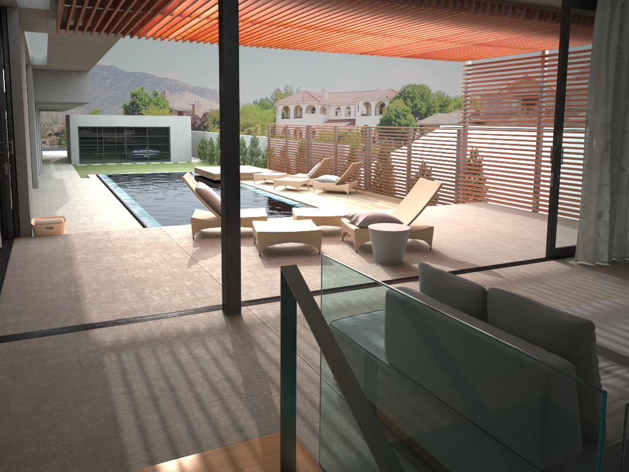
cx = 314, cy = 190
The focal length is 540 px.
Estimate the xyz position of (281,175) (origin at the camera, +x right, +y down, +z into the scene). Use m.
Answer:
(-0.99, -0.44, 16.12)

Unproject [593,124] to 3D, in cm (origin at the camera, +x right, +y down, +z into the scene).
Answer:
(301, -71, 586)

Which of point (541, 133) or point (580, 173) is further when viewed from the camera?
point (541, 133)

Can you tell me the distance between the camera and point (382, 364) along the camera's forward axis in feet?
6.37

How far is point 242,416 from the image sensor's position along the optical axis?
2.87 meters

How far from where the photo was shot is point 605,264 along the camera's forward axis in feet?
19.7

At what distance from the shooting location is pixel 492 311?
2205 millimetres

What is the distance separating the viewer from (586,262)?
609 centimetres

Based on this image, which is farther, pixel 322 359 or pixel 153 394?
pixel 153 394

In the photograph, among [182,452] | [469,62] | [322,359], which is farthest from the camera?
[469,62]

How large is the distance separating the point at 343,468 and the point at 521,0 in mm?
5689

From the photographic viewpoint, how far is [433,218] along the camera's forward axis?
8.90 meters

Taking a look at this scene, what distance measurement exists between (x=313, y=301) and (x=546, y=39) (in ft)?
23.7

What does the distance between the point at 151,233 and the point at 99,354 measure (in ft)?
13.4

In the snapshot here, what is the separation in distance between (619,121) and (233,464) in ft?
17.9

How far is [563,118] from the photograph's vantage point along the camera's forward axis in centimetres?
608

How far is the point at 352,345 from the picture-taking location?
2.14 metres

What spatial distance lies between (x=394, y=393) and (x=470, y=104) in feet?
32.0

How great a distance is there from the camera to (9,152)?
6.92 metres

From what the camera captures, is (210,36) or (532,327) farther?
(210,36)

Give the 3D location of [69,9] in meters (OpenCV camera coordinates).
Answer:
(-2.93, -2.16, 6.47)

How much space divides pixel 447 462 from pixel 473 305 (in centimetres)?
78

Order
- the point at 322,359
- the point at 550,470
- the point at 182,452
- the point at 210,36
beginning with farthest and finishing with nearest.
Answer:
1. the point at 210,36
2. the point at 182,452
3. the point at 322,359
4. the point at 550,470
